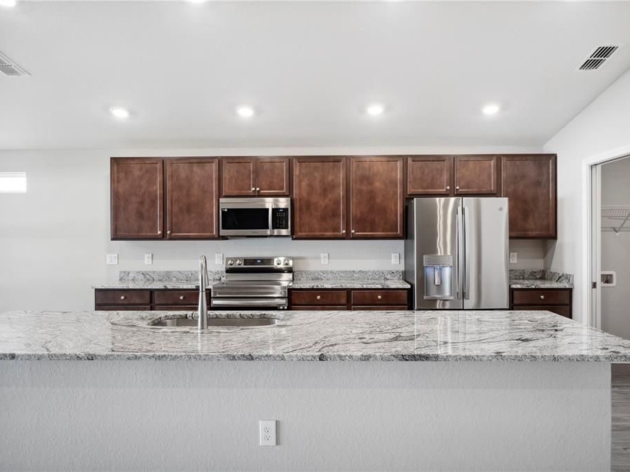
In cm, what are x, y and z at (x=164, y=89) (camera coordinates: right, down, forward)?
(-130, -126, 353)

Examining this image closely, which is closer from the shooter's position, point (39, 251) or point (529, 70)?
point (529, 70)

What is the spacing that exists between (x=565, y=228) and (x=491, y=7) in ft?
8.03

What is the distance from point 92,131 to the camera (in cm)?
426

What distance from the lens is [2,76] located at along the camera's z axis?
3.35 metres

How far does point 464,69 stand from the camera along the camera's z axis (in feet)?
10.5

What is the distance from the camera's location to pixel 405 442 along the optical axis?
174cm

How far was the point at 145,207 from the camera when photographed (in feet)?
14.1

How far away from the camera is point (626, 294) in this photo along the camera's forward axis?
4437mm

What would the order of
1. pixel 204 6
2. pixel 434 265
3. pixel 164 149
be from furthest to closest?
pixel 164 149 → pixel 434 265 → pixel 204 6

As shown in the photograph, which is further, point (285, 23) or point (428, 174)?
point (428, 174)

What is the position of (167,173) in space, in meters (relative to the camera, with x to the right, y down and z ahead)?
(-1.54, -0.65, 4.26)

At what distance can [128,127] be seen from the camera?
4.15m

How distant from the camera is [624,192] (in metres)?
4.48

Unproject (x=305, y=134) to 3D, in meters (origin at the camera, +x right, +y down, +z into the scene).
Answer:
(-0.10, -1.07, 4.27)

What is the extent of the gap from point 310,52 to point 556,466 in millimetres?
2926

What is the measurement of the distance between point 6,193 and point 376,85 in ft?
14.2

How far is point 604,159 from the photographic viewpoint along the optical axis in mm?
3414

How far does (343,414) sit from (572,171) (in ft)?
11.6

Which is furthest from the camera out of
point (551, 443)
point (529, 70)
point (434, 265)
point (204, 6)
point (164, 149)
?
point (164, 149)

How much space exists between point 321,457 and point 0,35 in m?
3.42

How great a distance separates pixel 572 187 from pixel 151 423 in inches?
161

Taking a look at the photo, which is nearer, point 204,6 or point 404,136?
point 204,6
